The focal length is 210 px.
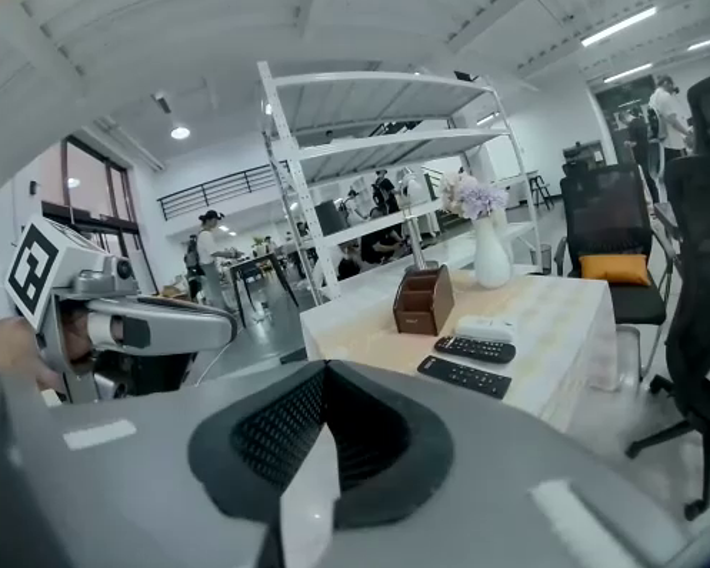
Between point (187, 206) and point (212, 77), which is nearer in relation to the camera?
point (212, 77)

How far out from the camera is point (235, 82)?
106.57 inches

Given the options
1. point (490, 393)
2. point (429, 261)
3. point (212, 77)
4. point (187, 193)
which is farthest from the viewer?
point (187, 193)

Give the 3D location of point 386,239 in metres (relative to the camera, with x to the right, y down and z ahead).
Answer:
(0.450, -0.629, 3.002)

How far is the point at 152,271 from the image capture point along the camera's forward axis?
430.7 centimetres

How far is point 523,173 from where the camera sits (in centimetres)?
152.7

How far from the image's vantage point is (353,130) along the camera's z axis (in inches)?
61.59

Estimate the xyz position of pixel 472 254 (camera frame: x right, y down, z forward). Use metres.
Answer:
(0.787, -0.180, 1.369)

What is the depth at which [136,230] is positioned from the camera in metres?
3.874

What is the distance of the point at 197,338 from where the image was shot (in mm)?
127

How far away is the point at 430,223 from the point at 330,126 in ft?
10.193

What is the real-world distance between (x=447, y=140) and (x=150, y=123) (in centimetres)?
576.6

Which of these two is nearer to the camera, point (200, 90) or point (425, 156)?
point (425, 156)

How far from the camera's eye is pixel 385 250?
2.961m

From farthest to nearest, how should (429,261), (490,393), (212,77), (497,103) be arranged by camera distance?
(212,77) → (497,103) → (429,261) → (490,393)

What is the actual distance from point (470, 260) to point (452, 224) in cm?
337.1

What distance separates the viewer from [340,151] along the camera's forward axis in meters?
0.928

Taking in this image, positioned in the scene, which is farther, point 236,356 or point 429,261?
point 236,356

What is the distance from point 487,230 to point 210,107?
18.811ft

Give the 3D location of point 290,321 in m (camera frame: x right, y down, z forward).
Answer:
(-0.693, 0.424, 2.291)

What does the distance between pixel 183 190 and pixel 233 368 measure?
20.109ft

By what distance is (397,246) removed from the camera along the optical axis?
9.807 ft

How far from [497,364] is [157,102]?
218.14 inches
